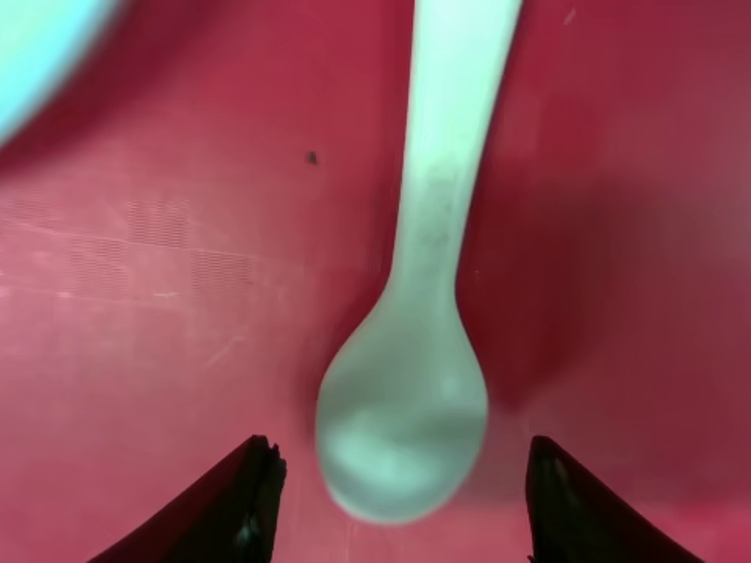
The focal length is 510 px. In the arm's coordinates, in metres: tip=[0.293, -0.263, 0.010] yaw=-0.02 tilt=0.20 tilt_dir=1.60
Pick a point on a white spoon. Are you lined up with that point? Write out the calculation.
White spoon: at (401, 405)
Going straight down, the gripper lands at: (400, 437)
Error right in the image: about 0.000 m
Error up in the image: about 0.007 m
Image right, in the arm's axes = (cos(yaw), sin(yaw)) = (cos(-0.02), sin(-0.02)) = (1.000, -0.020)
Image up, in the arm's axes = (-sin(yaw), cos(yaw)) = (0.020, 1.000)
Move = error right * image right + error up * image up = 0.000 * (1.000, -0.020) + 0.007 * (0.020, 1.000) = (0.000, 0.007) m
New position = tip + move = (0.293, -0.263) + (0.000, 0.007) = (0.293, -0.256) m
Distance to move = sqrt(0.000^2 + 0.007^2) = 0.007 m
Lined up (within 0.02 m)? 0.007 < 0.02, so yes
